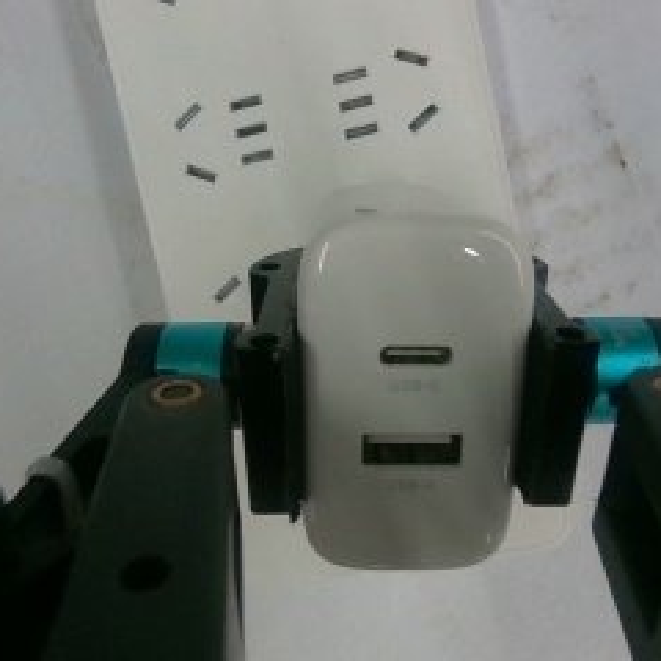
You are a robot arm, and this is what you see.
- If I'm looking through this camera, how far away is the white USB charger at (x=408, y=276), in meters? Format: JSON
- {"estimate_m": 0.087}
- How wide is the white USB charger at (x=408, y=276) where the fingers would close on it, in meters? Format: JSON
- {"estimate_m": 0.032}
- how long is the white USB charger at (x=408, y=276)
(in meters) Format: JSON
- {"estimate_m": 0.057}
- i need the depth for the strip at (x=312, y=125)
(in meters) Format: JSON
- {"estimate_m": 0.138}
